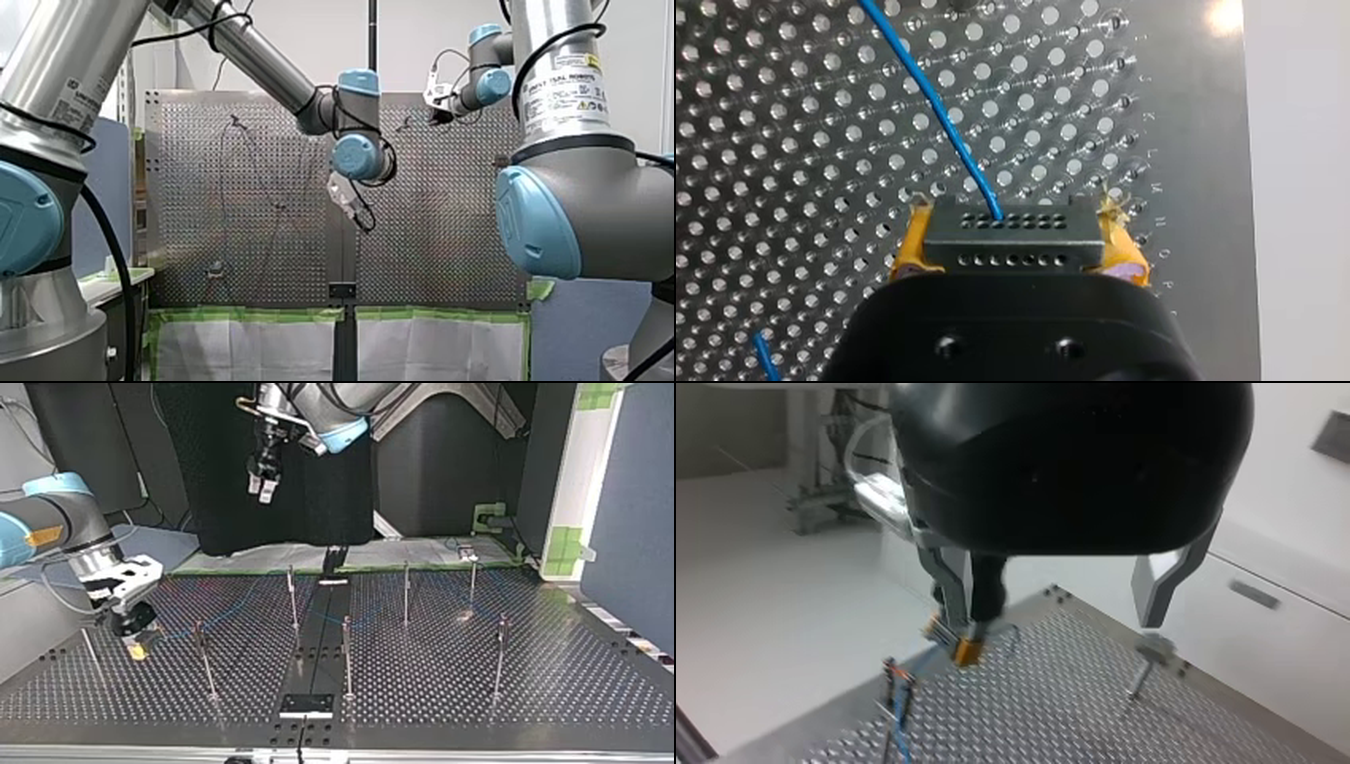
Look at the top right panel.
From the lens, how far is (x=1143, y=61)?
0.877ft

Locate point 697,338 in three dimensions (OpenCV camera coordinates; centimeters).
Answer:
(-21.8, 9.3, 32.9)

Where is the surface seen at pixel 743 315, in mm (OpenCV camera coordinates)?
(-181, 74, 320)

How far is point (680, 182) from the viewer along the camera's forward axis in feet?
0.962

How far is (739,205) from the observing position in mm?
296

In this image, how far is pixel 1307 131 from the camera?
28.5 cm

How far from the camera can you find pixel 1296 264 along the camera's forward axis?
0.313 metres

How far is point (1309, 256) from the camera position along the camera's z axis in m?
0.310

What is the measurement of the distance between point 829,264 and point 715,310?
0.296 ft

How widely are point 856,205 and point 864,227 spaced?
1.5cm

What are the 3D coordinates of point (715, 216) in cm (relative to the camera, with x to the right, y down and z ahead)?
(-18.6, 0.8, 29.9)

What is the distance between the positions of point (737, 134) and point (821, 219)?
69mm

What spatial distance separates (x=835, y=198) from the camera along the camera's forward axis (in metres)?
0.290

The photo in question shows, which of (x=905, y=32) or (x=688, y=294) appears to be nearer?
(x=905, y=32)

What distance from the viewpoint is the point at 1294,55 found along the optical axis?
27.3cm

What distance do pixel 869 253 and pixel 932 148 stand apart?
8.1cm

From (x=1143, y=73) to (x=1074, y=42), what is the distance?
45 millimetres

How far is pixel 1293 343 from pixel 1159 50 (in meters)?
0.223

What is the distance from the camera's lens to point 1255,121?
28.4cm
